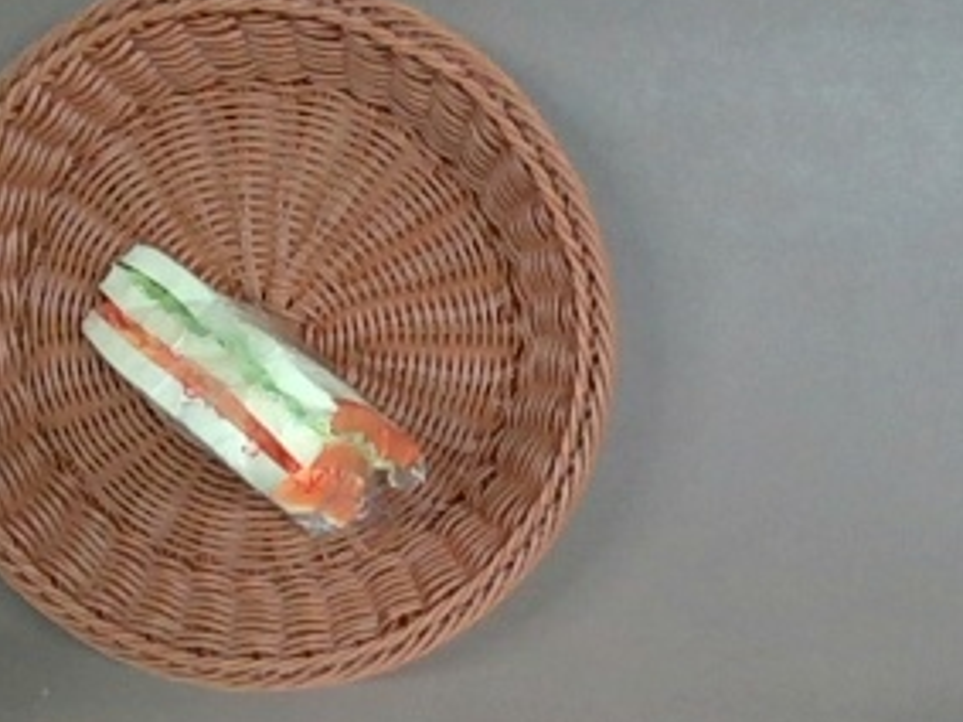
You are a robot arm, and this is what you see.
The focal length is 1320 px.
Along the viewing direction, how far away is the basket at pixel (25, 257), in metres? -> 0.570 m
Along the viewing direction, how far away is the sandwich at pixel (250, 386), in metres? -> 0.536 m
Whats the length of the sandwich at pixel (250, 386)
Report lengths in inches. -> 5.7 in
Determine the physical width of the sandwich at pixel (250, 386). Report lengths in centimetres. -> 5.3 cm
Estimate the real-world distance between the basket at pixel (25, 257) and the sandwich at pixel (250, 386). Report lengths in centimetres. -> 12.3 cm
